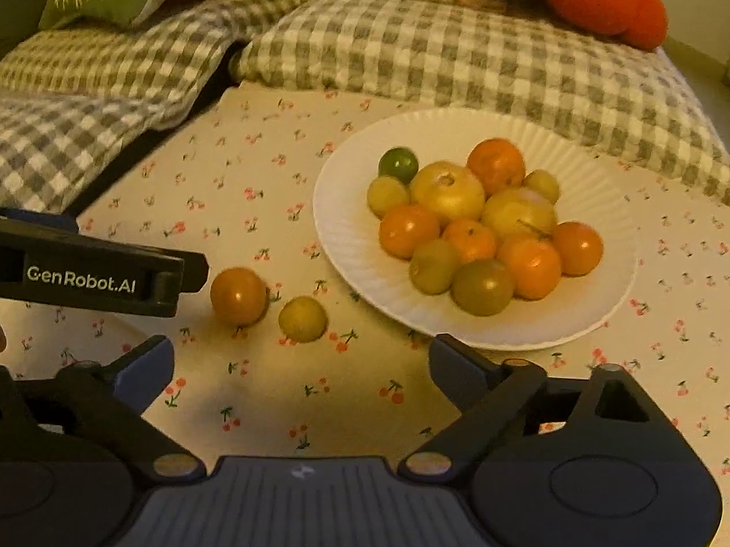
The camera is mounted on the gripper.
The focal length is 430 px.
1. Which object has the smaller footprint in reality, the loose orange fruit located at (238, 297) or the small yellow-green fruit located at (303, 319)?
The small yellow-green fruit
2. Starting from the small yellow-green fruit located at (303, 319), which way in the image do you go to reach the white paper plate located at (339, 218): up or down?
Up
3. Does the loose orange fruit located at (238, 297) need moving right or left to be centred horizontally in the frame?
Right
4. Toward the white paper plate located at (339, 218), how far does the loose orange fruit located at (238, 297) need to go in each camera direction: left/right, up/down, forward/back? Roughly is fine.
Right 6 cm, then up 5 cm, then forward 1 cm
